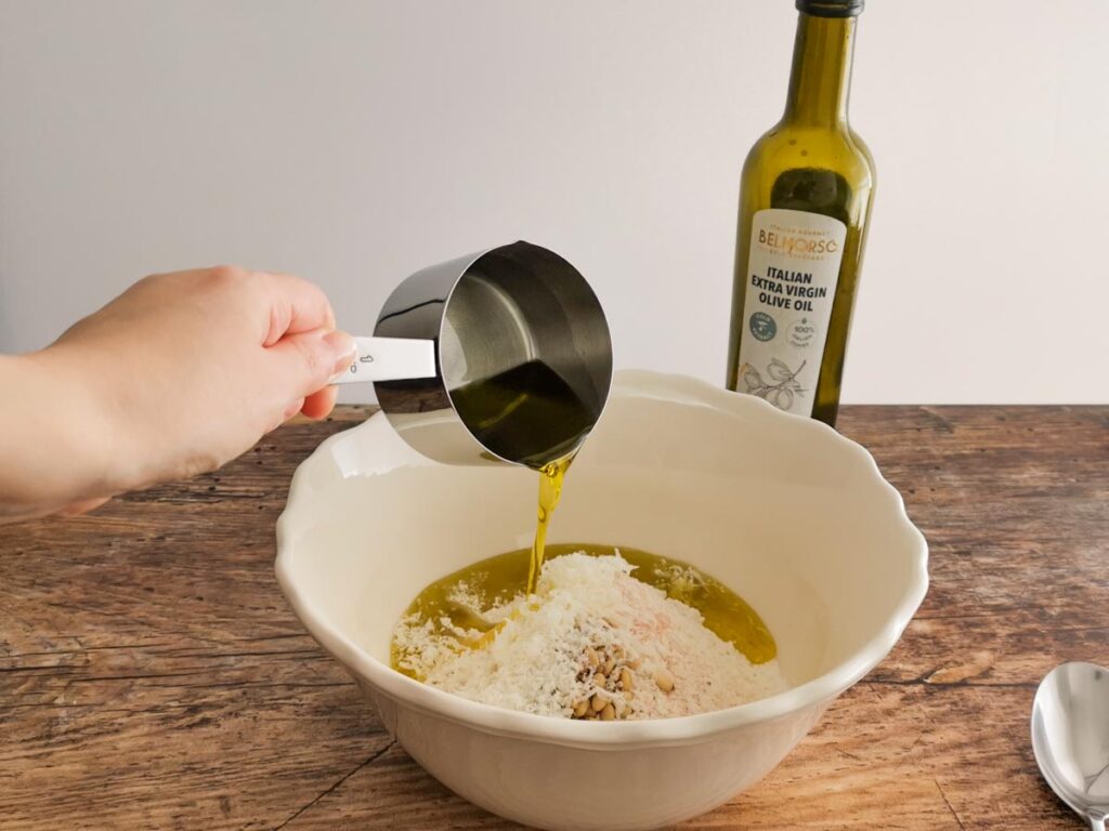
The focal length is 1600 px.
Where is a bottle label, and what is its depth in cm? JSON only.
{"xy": [787, 306], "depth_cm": 72.0}
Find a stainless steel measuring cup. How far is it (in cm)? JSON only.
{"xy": [492, 359], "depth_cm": 64.6}
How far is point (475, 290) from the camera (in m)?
0.639
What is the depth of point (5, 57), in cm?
95.6
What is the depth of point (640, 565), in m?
0.714
